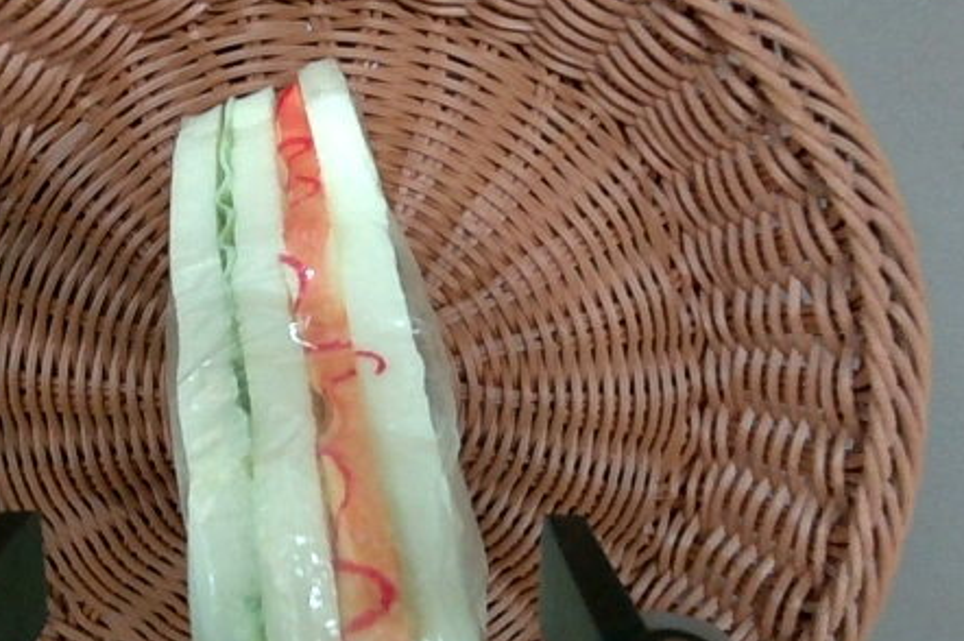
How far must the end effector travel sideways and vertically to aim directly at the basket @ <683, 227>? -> Right: 106 mm / up: 47 mm.
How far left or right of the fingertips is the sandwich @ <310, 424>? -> Right: 3 mm.
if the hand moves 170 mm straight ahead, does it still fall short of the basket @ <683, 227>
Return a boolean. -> False
